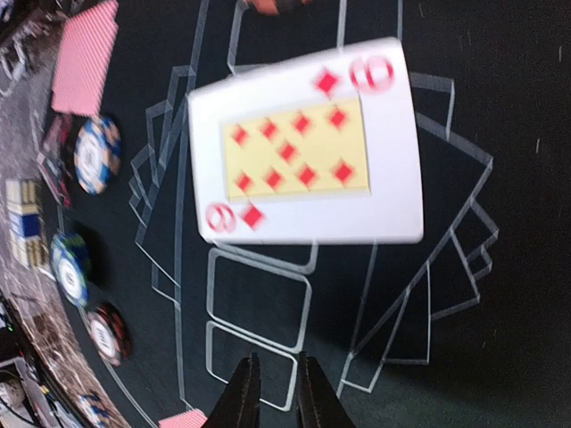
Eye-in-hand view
What's the camera depth reading for the spot at (110, 176)?
6.0in.

How far do you reckon the spot at (269, 373) is from the spot at (95, 61)?
8.1in.

Is the spot at (95, 61) more remote from the camera than the spot at (359, 202)? Write 1 for yes and 0 for no.
1

how far away is the spot at (86, 267) from the spot at (110, 176)
2.9in.

